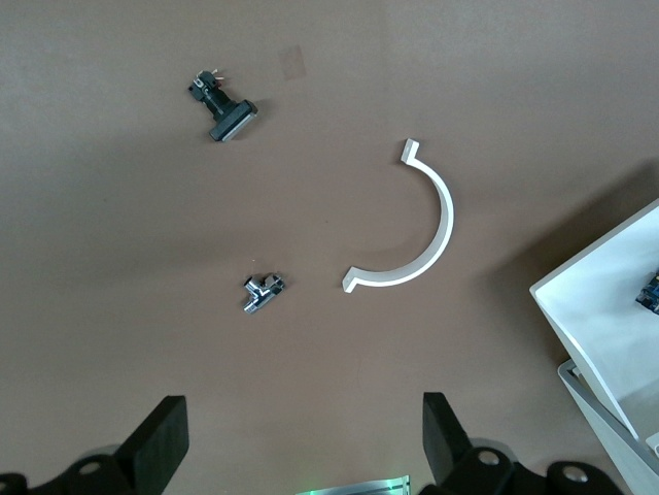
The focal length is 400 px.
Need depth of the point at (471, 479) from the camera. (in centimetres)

9.6 cm

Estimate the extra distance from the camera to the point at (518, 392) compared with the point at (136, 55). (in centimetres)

22.8 cm

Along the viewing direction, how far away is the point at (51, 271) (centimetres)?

46.4 cm

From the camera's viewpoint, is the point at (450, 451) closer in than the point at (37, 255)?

yes

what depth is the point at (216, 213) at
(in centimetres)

45.7 cm

